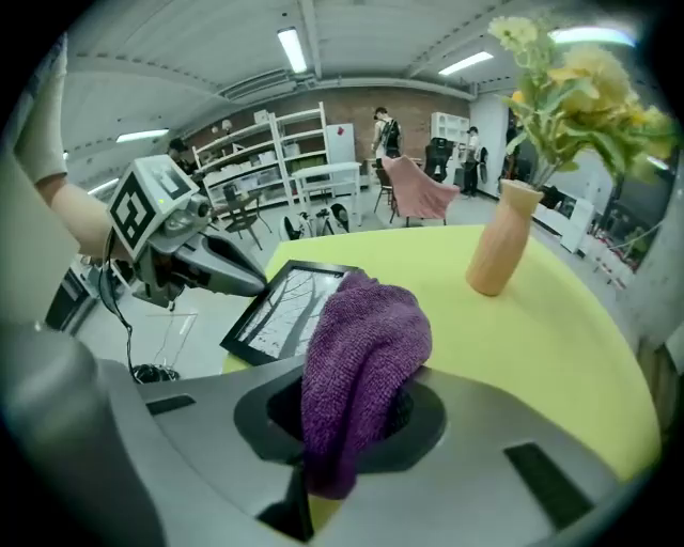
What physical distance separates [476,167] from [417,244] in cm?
456.7

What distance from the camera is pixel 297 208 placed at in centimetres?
316.8

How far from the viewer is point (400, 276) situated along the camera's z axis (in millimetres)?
227

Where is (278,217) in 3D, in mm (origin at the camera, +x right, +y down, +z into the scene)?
(-1255, -1087, 2906)

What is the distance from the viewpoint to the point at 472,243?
0.262 m

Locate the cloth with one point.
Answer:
[361,348]

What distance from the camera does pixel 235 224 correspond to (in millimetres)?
1926

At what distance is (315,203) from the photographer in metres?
3.225

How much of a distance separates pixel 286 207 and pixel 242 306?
2.679 metres

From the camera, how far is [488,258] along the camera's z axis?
15.3cm

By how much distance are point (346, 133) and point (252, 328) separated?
3690 millimetres

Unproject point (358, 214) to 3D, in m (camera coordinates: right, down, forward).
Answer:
(0.193, -0.775, 2.028)

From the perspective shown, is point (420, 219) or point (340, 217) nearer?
point (340, 217)

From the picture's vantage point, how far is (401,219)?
2.159 meters

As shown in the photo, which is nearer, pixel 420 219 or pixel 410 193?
pixel 410 193

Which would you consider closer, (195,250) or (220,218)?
(195,250)

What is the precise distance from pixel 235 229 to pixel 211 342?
4.582 feet

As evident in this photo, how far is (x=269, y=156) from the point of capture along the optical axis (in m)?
2.729
